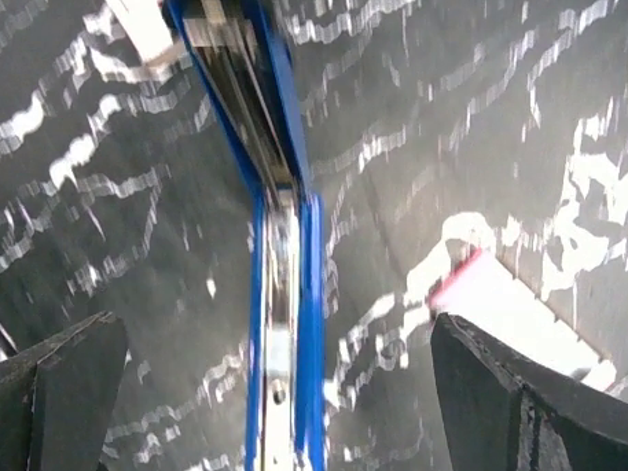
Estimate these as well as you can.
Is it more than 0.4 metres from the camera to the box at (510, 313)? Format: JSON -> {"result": false}
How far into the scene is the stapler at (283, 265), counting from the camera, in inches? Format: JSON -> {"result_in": 10.6}
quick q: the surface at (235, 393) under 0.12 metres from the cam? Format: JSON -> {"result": false}
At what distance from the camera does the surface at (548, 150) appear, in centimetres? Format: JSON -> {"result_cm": 28.2}
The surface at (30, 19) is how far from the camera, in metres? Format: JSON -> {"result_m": 0.312}
